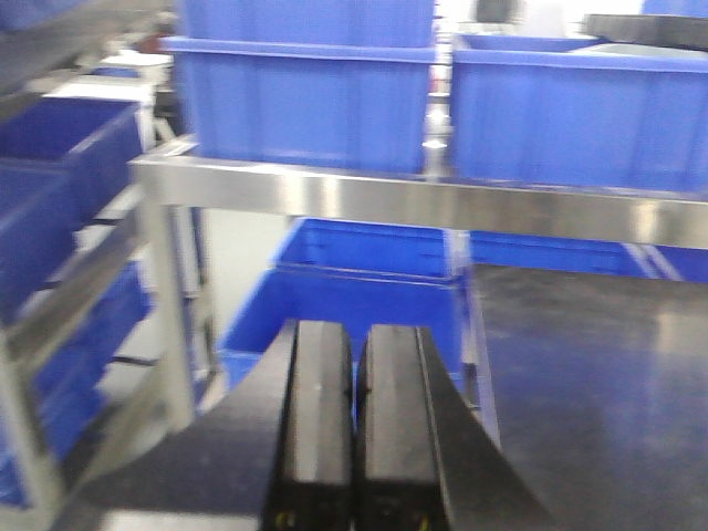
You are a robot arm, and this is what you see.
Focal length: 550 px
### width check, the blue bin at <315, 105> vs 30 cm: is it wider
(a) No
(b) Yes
a

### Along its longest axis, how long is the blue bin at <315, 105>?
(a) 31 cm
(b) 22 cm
a

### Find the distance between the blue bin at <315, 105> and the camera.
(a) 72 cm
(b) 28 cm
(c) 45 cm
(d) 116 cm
a

